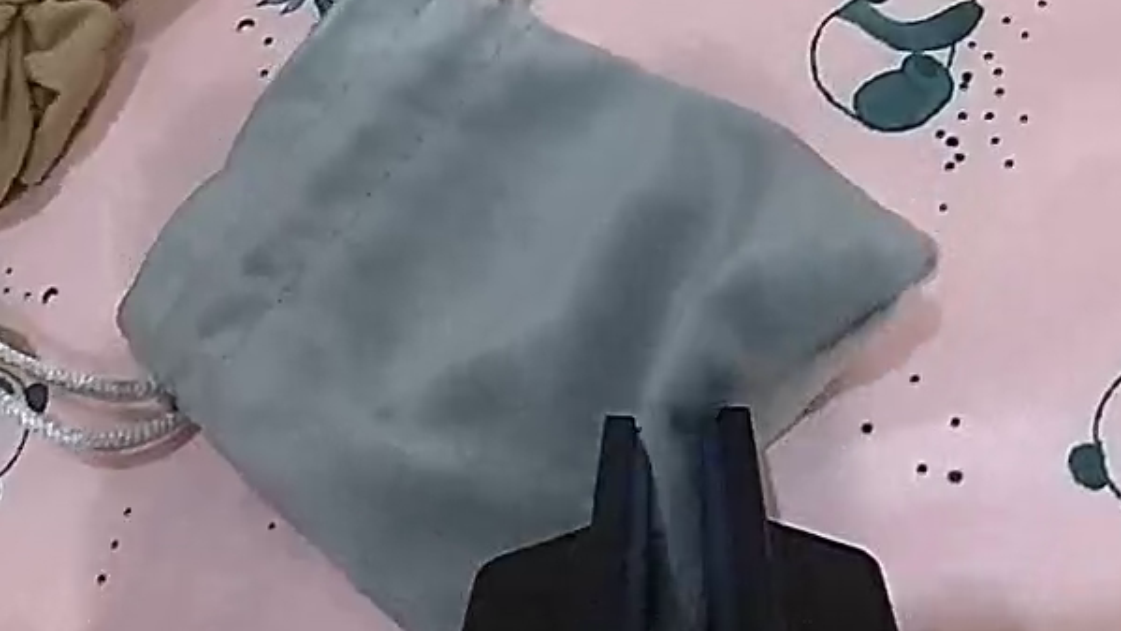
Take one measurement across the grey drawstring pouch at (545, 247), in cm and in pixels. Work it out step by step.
True size ≈ 7.3 cm
Opposite edges: (316, 547), (673, 81)
Size in the image = √((673 − 316)² + (547 − 81)²) = 587 px
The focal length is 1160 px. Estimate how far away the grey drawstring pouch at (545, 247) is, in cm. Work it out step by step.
Depth = focal length × true size / size in the image = 1160 × 7.3 / 587 = 14.4 cm
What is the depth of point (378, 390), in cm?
13.3
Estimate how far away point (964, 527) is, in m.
0.12
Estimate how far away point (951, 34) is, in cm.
15.5
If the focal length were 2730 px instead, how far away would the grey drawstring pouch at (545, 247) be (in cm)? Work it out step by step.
Depth = focal length × true size / size in the image = 2730 × 7.3 / 587 = 34.0 cm
